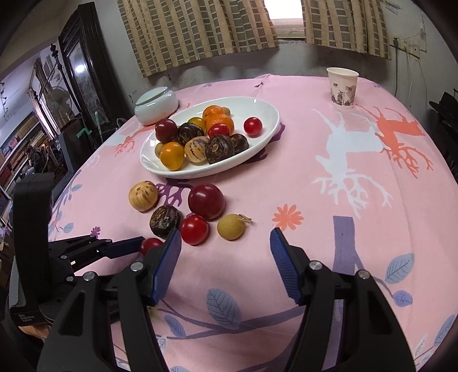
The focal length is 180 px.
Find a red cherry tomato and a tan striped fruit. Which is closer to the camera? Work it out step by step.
Red cherry tomato: pixel (194, 227), depth ≈ 17.3 cm
Tan striped fruit: pixel (194, 149), depth ≈ 23.7 cm
Compare the depths: 17.3 < 23.7
Closer: red cherry tomato
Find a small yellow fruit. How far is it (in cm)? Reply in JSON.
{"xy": [143, 194], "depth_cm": 21.8}
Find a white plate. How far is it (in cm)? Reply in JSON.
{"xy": [244, 107], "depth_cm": 34.4}
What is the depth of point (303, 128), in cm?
27.3
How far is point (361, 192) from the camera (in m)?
0.17
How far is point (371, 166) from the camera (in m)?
0.18
